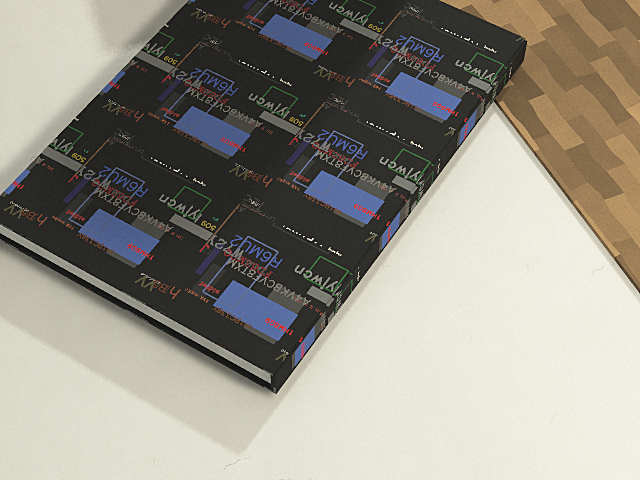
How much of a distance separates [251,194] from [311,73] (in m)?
0.062

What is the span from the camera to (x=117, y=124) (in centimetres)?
53.0

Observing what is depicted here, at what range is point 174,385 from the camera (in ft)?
1.578

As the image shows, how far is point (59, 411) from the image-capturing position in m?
0.475

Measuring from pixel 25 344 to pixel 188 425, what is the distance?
0.214ft

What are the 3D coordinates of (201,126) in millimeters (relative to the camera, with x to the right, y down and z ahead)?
(-44, -42, 530)

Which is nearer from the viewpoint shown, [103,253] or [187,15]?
[103,253]

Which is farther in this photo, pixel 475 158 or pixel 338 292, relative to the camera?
pixel 475 158

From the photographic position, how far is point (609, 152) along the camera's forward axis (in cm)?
54.0

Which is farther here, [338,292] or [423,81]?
[423,81]

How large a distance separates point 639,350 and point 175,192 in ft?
0.564

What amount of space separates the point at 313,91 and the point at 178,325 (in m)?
0.111

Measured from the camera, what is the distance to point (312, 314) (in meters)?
0.481

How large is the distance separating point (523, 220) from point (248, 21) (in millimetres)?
135

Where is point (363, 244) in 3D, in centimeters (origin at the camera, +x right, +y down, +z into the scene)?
(1.5, 0.2, 49.9)

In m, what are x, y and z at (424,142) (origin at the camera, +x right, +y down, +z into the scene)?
(0.038, -0.036, 0.526)

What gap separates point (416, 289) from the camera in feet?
1.657

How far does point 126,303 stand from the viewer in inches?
19.54

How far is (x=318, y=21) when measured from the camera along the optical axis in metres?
0.562

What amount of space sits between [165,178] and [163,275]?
0.139 ft

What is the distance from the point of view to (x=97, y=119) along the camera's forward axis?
1.742 feet
